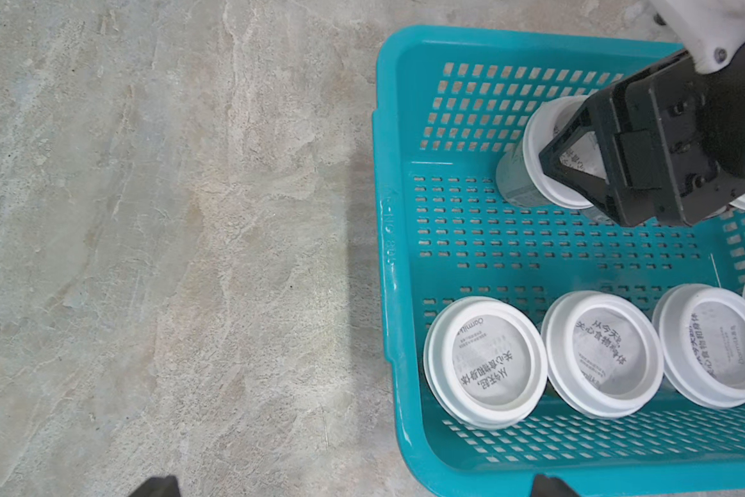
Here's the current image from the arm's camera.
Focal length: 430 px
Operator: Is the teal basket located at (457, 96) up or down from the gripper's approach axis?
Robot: The gripper should go up.
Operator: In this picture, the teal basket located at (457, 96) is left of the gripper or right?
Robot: Confirmed: right.
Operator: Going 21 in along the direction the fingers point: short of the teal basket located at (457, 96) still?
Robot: nope
